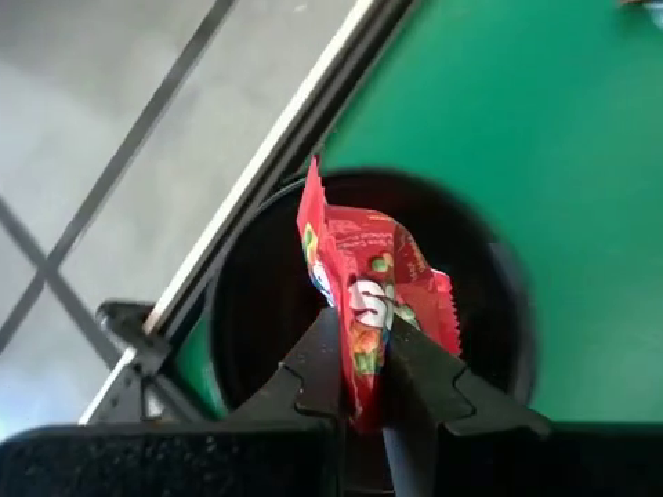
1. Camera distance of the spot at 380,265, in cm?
around 9.9 centimeters
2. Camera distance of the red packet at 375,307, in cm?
around 9.1 centimeters
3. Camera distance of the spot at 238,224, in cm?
around 34.1 centimeters
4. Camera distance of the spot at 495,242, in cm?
around 17.7 centimeters
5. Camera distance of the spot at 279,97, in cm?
around 133.8 centimeters
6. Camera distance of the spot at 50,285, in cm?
around 156.7 centimeters
